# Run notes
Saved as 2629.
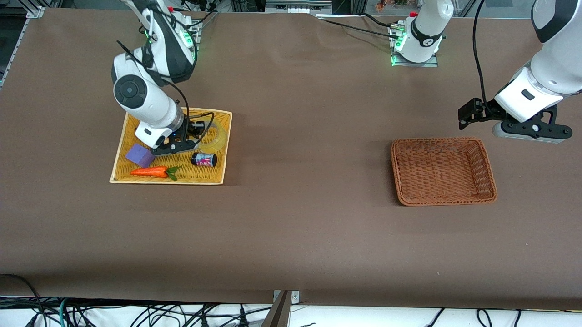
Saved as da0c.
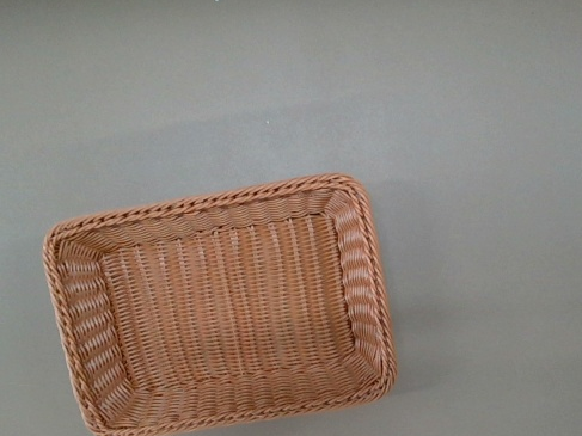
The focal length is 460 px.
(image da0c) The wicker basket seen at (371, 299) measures 24.0 cm across.
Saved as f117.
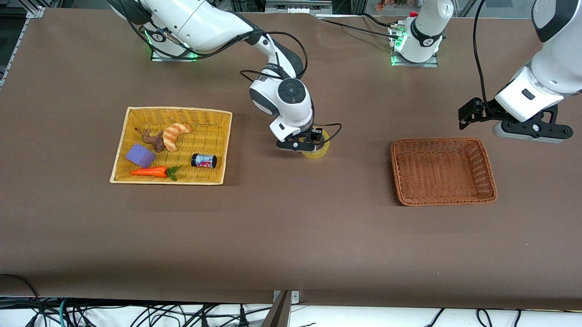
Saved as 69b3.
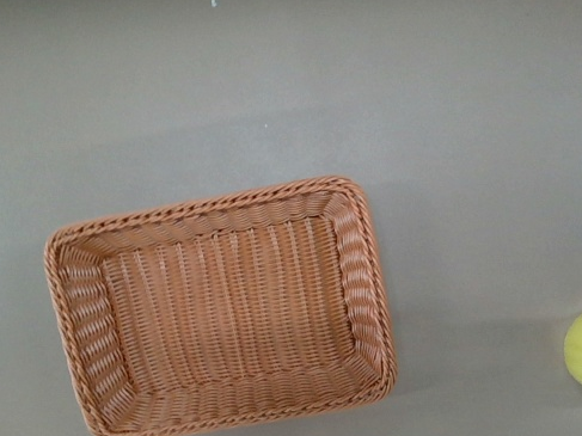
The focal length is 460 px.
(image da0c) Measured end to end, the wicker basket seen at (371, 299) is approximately 34.5 cm.
